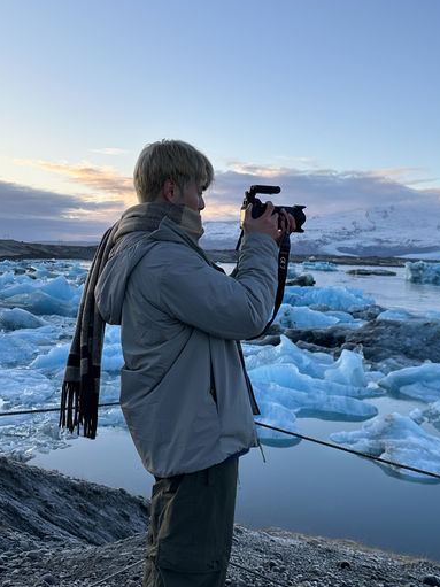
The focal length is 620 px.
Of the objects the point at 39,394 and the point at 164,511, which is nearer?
the point at 164,511

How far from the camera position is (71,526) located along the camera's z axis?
3995mm

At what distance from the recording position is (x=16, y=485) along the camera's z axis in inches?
169

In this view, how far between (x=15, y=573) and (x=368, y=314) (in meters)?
15.4

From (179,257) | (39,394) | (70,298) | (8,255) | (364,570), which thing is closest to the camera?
(179,257)

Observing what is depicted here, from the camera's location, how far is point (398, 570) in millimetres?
3302

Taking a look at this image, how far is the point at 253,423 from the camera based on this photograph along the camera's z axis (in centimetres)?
147

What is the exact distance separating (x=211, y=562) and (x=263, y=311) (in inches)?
23.0

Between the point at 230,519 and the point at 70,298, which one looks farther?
the point at 70,298

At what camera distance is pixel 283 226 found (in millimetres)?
1608

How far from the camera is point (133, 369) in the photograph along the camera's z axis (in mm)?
1449

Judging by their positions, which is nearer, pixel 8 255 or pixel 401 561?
pixel 401 561

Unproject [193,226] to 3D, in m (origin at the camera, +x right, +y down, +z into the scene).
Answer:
(-0.06, -0.16, 1.45)

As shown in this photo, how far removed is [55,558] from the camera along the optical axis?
2.74 m

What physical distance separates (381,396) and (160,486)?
8277 mm

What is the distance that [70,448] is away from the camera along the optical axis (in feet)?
20.5

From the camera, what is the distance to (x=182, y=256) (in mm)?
1360

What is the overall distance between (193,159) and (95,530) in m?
3.26

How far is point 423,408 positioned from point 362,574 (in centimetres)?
594

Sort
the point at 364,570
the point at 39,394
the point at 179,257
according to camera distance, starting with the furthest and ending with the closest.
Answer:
the point at 39,394, the point at 364,570, the point at 179,257

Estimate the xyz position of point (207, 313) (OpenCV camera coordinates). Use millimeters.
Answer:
(-28, 42, 1337)

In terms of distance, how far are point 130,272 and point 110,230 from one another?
0.25m

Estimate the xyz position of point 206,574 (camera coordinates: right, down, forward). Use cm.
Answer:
(-3, 64, 143)
